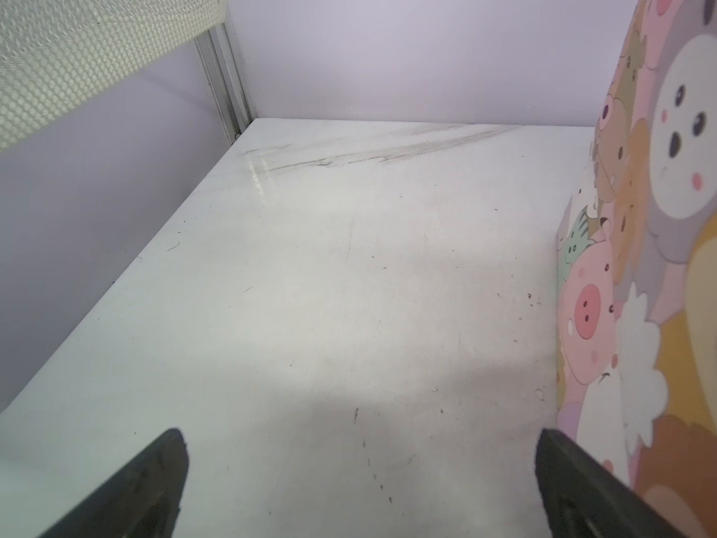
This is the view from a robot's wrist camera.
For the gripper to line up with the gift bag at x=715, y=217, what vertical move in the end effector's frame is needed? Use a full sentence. In the eye-in-hand camera, the up/down gap between the gripper's aim and the gift bag at x=715, y=217 is 6.0 centimetres up.
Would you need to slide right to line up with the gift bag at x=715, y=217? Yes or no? yes
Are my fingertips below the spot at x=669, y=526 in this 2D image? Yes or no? No.
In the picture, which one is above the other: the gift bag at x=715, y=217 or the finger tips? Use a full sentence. The gift bag at x=715, y=217 appears above the finger tips in the picture.
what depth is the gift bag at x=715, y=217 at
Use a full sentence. The range from the camera to the gift bag at x=715, y=217 is 7.6 centimetres.
